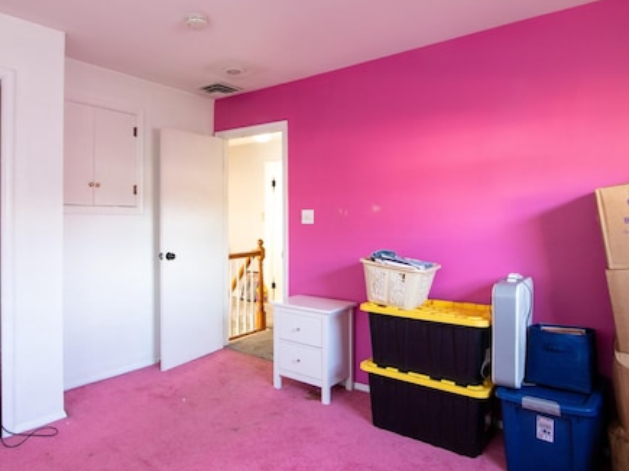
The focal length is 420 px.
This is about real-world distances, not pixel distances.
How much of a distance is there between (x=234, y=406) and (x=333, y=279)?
121 centimetres

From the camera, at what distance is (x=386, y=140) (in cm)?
312

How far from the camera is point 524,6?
2.44 meters

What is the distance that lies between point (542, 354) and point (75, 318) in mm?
3056

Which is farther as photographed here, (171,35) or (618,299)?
(171,35)

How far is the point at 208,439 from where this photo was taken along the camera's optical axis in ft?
7.98

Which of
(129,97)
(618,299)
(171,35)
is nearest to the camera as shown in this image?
(618,299)

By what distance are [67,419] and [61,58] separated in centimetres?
230

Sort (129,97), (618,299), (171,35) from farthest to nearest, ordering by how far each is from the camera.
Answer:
(129,97)
(171,35)
(618,299)

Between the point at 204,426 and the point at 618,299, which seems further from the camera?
the point at 204,426

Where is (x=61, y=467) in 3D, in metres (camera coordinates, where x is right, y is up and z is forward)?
(-1.32, -1.21, 2.08)

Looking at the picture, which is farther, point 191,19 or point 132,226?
point 132,226

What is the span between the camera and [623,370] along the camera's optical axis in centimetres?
208

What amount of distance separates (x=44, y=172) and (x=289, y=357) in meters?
2.10

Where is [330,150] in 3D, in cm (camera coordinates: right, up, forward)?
(11, 69, 338)

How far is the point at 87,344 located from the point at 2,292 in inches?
38.5

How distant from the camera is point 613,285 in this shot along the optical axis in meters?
2.11

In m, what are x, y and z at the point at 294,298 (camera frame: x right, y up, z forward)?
(-0.18, -0.52, 3.46)

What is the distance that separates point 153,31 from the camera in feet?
8.08

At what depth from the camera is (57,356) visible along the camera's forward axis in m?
2.49

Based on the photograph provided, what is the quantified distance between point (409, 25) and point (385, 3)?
1.14 ft

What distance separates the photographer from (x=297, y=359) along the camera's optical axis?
3.10 meters

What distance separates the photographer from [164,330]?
11.2 feet
